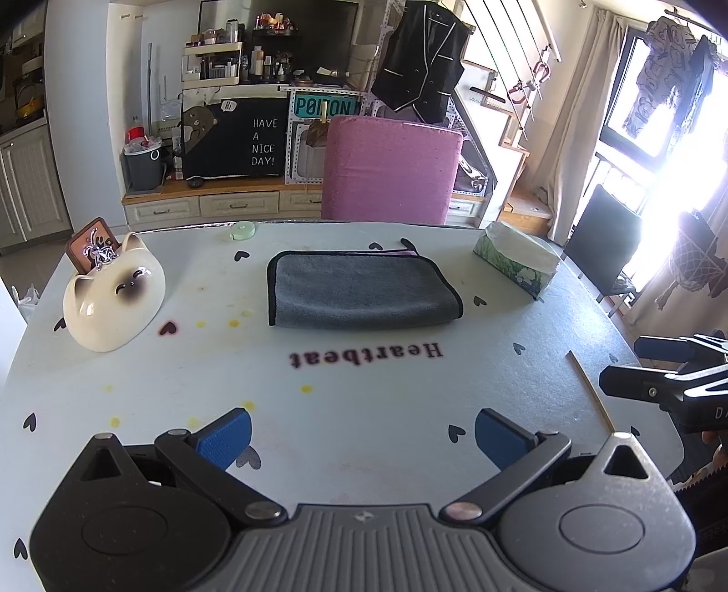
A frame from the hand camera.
Measure the surface at x=607, y=249 to the surface at x=642, y=223, straight line.
0.26 metres
is the surface at x=464, y=217 further away than 1 metre from cam
Yes
the depth at the surface at x=642, y=223?
1.10 metres
Tell me the distance between the camera and the surface at x=294, y=120.
1.52 metres
If you stretched a string from the surface at x=127, y=210 straight to the surface at x=464, y=217, how long would it be?
2.29 metres
